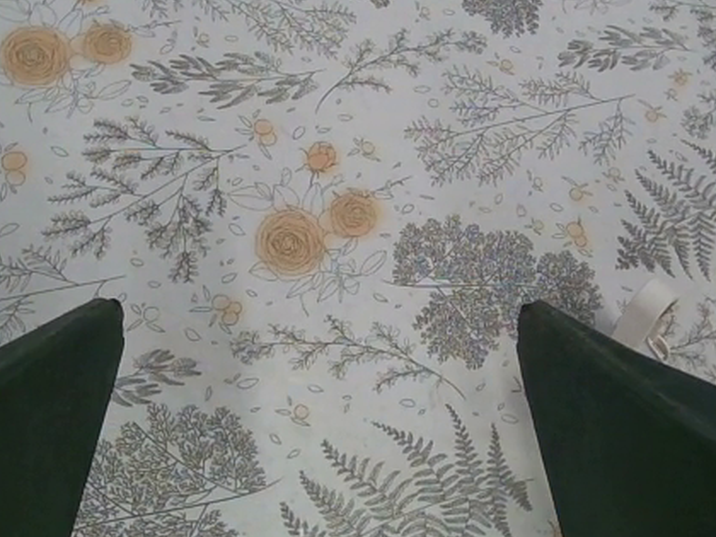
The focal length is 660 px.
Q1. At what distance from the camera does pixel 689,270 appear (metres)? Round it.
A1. roughly 0.43 m

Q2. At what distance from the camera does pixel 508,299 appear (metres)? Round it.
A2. roughly 0.40 m

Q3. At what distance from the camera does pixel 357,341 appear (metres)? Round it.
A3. roughly 0.37 m

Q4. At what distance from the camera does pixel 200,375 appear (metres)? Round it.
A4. roughly 0.35 m

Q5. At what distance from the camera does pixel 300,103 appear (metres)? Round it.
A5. roughly 0.40 m

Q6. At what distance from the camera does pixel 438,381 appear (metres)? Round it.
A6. roughly 0.38 m

